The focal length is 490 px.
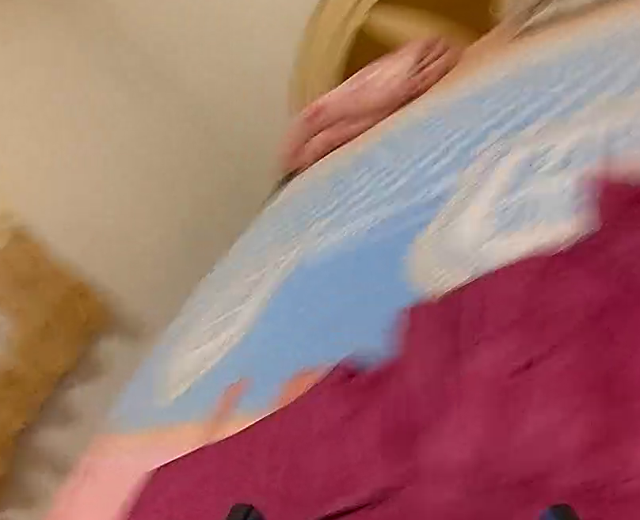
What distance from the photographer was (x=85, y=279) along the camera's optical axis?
1803mm

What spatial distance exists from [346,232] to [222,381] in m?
0.262

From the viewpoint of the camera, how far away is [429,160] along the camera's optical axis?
68.4 centimetres

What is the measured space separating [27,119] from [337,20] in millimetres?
1346

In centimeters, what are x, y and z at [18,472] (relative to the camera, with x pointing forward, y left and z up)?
(140.6, 113.3, -66.7)

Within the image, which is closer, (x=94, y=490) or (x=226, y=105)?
(x=94, y=490)

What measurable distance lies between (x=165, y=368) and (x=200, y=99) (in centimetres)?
172.5

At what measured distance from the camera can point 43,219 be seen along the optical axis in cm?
176.5

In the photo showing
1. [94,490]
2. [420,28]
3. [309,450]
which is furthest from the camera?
[420,28]

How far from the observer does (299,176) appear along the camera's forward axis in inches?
59.51

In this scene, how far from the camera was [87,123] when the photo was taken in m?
2.011

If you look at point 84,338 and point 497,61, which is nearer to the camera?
point 497,61

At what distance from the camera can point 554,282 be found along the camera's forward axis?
24.2 centimetres

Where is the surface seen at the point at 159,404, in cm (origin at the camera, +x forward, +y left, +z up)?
(69.4, 25.0, -20.5)

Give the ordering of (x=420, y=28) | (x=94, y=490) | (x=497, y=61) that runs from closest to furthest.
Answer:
(x=94, y=490) → (x=497, y=61) → (x=420, y=28)

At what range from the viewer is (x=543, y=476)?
0.159 meters

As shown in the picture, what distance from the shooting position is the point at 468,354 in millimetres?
237

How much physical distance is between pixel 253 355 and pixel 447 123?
51.7cm

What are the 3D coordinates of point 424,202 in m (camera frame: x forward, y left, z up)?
(0.555, -0.117, 0.069)

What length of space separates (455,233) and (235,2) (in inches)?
73.49

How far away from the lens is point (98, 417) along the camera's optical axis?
165.4cm

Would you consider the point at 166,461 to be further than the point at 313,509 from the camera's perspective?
Yes

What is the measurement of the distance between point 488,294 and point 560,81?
20.44 inches
